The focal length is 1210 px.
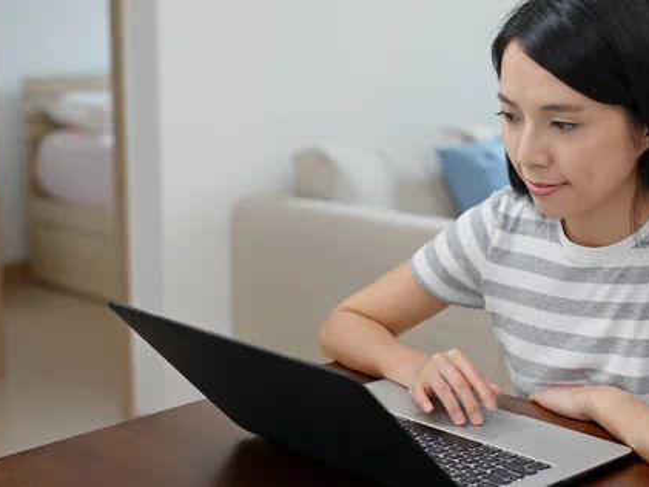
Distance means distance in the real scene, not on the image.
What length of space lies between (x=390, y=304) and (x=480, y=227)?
0.49ft

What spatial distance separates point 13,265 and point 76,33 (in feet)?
3.43

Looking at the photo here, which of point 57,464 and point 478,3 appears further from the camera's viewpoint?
point 478,3

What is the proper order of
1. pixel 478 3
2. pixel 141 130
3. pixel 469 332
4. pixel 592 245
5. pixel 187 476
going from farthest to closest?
1. pixel 478 3
2. pixel 141 130
3. pixel 469 332
4. pixel 592 245
5. pixel 187 476

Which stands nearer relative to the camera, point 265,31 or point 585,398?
point 585,398

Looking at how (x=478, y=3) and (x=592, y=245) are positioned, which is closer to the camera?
(x=592, y=245)

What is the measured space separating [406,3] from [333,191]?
0.78 meters

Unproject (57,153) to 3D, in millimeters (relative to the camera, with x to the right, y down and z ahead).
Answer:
(-1053, -356, 4776)

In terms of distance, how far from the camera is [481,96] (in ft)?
12.9

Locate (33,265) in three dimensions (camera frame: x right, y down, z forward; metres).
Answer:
(-1.20, 0.09, 4.98)

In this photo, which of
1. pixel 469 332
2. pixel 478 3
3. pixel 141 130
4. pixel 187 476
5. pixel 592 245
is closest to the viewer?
pixel 187 476

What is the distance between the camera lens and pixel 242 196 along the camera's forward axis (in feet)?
10.1

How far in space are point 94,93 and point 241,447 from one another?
423 centimetres

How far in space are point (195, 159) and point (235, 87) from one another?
0.71 ft

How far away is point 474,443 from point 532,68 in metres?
0.38

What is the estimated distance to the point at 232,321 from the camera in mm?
3111

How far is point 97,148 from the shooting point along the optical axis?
15.4 ft

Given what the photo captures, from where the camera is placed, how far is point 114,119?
2.98m

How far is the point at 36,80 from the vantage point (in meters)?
4.92

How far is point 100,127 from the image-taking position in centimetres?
488

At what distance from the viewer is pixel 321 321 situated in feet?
9.48

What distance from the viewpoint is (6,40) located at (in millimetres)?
4898

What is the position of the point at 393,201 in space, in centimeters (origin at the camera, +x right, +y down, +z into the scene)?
(19, -11, 324)
